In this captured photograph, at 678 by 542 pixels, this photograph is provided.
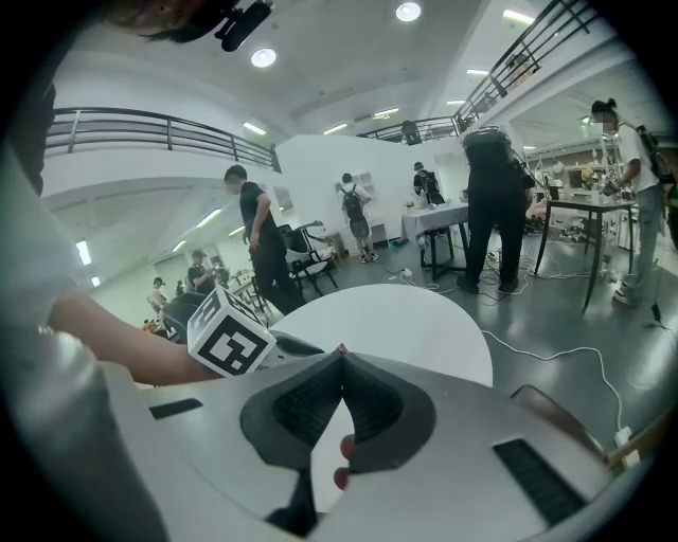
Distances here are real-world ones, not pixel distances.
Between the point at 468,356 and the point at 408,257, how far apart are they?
110.33 inches

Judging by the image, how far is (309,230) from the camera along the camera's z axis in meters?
3.444

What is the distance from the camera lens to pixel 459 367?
0.190 m

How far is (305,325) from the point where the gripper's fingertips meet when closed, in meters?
0.379

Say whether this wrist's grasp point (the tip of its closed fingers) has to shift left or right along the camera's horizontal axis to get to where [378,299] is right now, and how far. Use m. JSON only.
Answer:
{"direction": "right", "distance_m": 0.119}

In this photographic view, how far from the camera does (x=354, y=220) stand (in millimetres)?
3311

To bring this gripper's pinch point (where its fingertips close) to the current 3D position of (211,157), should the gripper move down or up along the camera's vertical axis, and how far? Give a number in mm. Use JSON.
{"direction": "up", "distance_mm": 2133}

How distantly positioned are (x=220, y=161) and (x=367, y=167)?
11.170ft

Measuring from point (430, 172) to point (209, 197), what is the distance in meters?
5.169

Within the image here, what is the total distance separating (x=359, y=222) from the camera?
10.834ft

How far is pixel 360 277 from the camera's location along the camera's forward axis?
2.565 metres

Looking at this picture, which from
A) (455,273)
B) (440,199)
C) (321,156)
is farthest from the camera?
(321,156)

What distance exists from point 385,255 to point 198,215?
5.087 meters

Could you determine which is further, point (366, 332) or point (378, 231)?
point (378, 231)

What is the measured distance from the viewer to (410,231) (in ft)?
5.664

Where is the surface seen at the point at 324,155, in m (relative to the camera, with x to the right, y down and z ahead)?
(-0.419, -3.251, 3.829)

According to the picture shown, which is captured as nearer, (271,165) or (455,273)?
(455,273)

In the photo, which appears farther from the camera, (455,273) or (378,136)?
(378,136)

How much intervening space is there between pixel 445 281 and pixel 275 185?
4.512 metres

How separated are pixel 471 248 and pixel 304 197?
4.373 metres

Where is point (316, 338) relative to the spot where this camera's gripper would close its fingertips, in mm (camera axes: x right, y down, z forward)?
(-56, 124, 296)

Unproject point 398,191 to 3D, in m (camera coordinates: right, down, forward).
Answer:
(1.577, -2.163, 3.841)

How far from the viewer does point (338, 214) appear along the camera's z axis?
14.111 ft

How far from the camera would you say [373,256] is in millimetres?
3392

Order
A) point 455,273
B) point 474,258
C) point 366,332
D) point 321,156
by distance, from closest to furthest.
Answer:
point 366,332 < point 474,258 < point 455,273 < point 321,156

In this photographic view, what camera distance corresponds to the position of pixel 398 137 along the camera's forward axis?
186.50 inches

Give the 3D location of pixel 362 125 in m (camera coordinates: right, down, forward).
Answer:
(1.238, -7.889, 6.719)
